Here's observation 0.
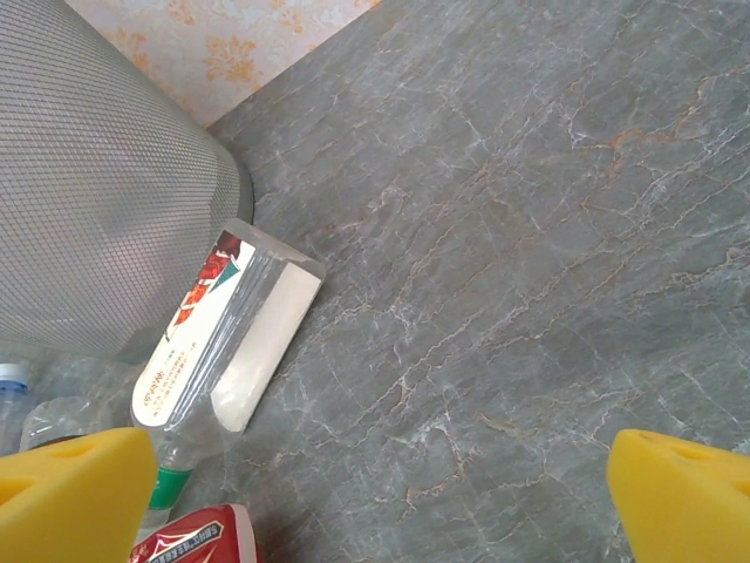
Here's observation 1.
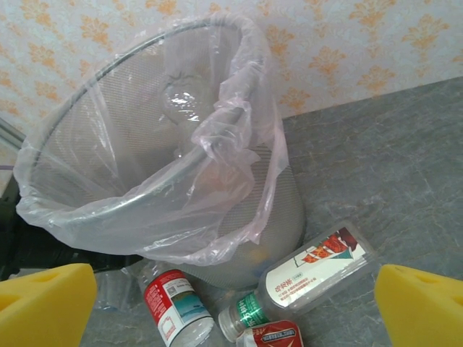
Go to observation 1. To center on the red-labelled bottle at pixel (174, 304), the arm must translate left.
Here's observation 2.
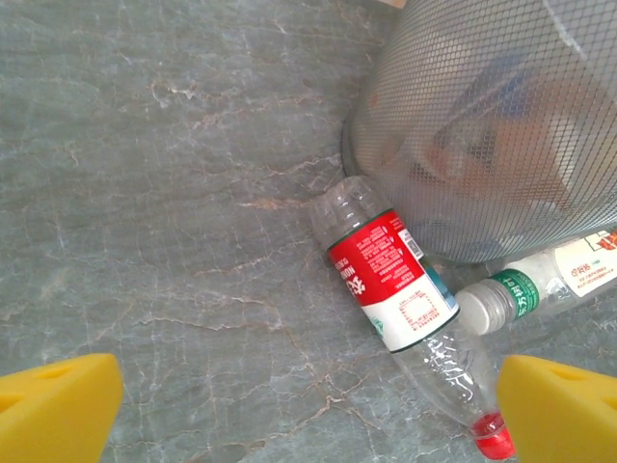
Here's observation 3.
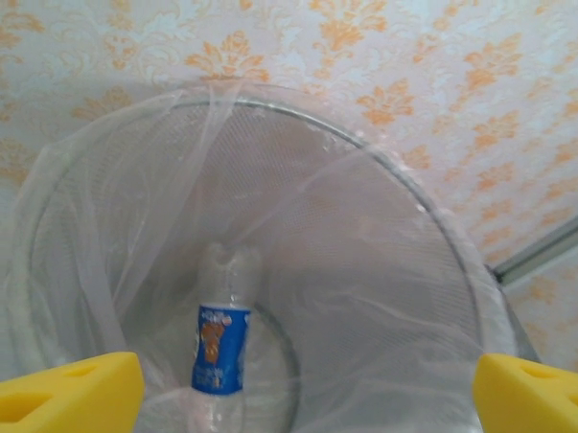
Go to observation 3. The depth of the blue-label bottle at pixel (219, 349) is 33.9 centimetres.
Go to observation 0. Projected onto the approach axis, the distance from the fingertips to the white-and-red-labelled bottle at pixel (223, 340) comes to 14.7 centimetres.
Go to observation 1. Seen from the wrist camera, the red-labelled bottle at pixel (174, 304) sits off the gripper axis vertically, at 25.2 centimetres down.
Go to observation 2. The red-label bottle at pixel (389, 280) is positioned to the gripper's right.
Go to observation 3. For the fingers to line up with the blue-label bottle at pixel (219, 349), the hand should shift 7.8 centimetres to the left.
